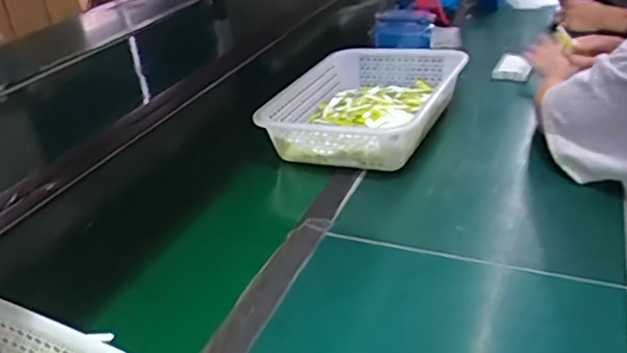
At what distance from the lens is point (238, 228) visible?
1.013 metres

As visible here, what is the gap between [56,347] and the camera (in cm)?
53.4

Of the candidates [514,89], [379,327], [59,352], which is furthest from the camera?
[514,89]

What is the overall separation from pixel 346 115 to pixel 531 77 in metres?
0.469

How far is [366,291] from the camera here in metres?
0.672

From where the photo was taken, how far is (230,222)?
101.1cm

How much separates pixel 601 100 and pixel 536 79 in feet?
1.557

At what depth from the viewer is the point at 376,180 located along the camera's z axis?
2.886ft

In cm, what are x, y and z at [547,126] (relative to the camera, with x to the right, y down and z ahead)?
(34.5, -7.4, 87.9)

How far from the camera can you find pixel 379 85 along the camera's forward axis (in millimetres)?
1173

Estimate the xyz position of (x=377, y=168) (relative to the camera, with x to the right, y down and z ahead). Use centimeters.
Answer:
(9.7, -1.2, 89.8)

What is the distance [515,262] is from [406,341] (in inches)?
7.15

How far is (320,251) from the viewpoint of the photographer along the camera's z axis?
2.344ft

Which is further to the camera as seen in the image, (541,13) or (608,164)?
(541,13)

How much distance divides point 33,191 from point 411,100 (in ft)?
2.099

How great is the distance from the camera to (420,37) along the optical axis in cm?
144.9

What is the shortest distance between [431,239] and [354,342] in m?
0.185

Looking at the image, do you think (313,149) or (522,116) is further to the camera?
(522,116)

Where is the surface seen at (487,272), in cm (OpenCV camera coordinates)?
(19.5, 10.8, 66.8)

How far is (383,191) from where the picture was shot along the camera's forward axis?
0.842m

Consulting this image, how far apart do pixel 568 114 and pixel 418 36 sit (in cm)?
68.3

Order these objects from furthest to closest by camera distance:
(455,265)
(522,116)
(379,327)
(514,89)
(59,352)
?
(514,89) → (522,116) → (455,265) → (379,327) → (59,352)

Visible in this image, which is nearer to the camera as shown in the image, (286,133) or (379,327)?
(379,327)
